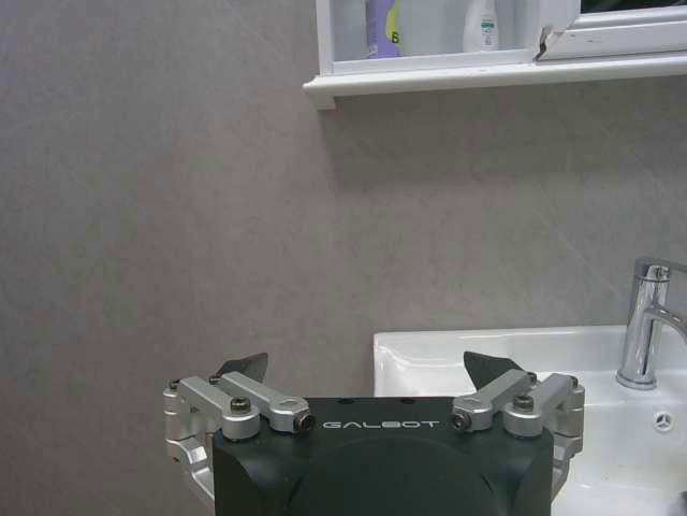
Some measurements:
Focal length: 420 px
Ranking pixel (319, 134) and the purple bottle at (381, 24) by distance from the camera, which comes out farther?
Pixel (319, 134).
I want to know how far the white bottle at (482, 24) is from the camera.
Approx. 55 cm.
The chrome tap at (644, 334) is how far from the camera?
Approx. 61 cm.
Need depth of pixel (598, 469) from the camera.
Approx. 58 cm.
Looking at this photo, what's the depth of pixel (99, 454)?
Approx. 80 cm.
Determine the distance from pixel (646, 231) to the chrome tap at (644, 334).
Approx. 17 cm.
